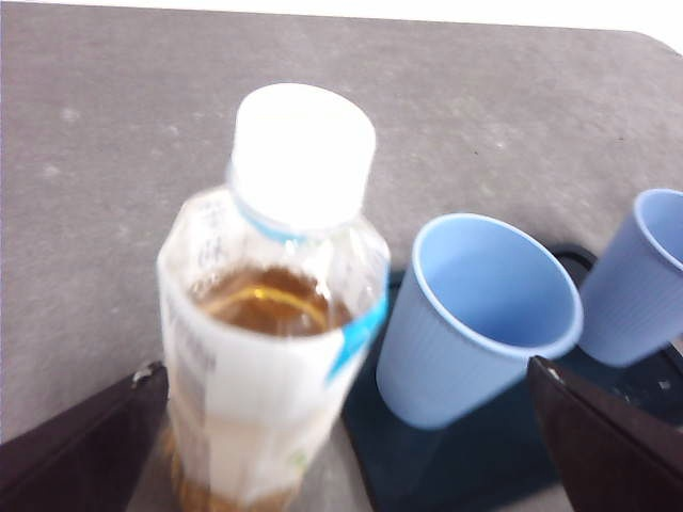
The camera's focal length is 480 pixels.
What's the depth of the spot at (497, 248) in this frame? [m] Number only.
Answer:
0.266
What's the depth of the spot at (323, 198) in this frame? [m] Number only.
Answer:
0.115
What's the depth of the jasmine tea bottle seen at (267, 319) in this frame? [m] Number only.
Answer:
0.123
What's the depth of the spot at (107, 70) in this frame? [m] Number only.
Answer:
0.460
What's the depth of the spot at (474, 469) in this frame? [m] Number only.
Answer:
0.282
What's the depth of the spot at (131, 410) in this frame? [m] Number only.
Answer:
0.104
